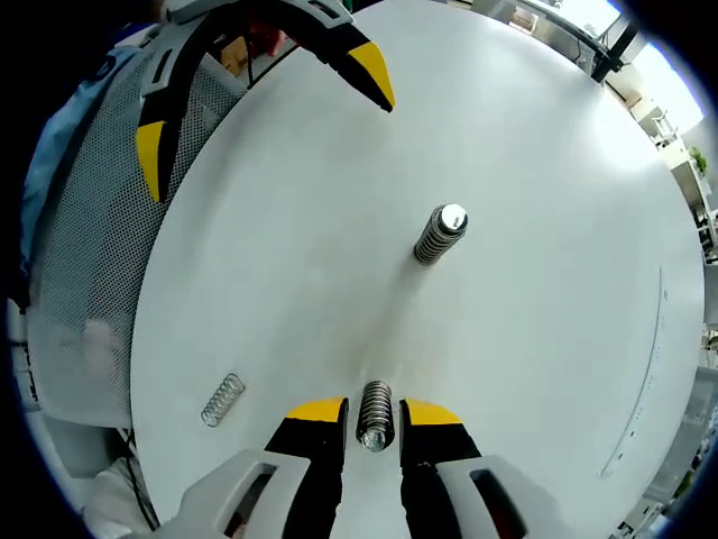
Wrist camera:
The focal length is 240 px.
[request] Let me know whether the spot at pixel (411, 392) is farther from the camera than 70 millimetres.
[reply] yes
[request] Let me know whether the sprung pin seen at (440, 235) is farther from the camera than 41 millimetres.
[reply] yes
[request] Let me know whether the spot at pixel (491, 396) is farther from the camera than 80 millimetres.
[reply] yes
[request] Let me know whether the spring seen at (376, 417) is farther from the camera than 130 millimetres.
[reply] no
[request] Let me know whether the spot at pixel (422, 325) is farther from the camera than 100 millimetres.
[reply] yes
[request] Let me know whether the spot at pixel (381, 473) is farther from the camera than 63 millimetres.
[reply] yes
